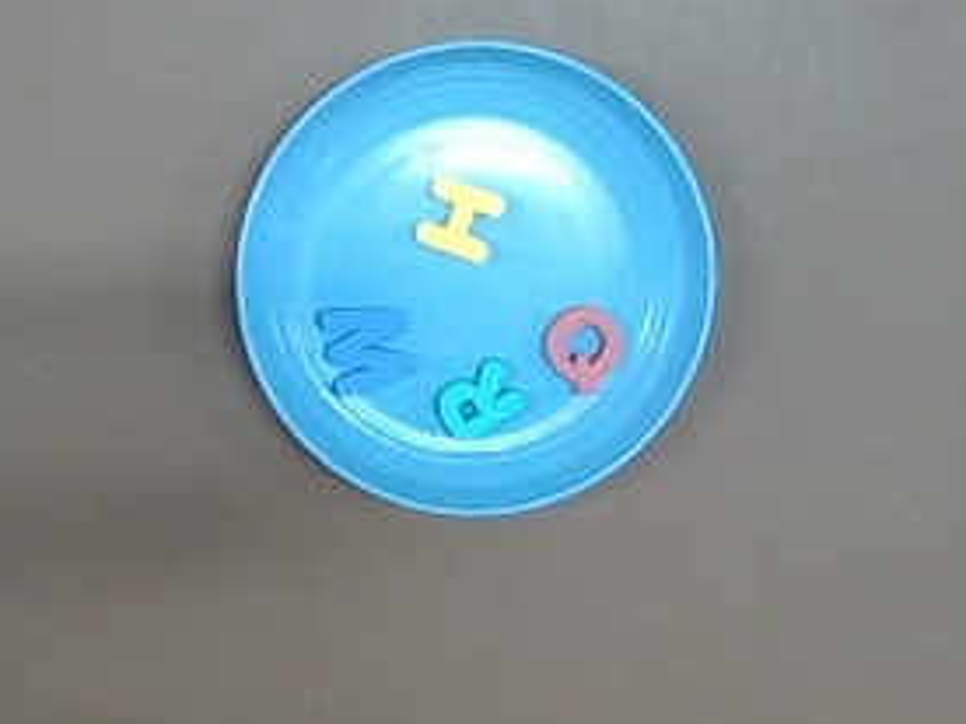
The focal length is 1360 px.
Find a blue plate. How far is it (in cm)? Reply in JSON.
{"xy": [477, 246], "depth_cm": 57.3}
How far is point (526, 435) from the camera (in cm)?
58.4
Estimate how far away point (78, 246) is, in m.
0.575
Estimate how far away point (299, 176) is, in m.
0.560
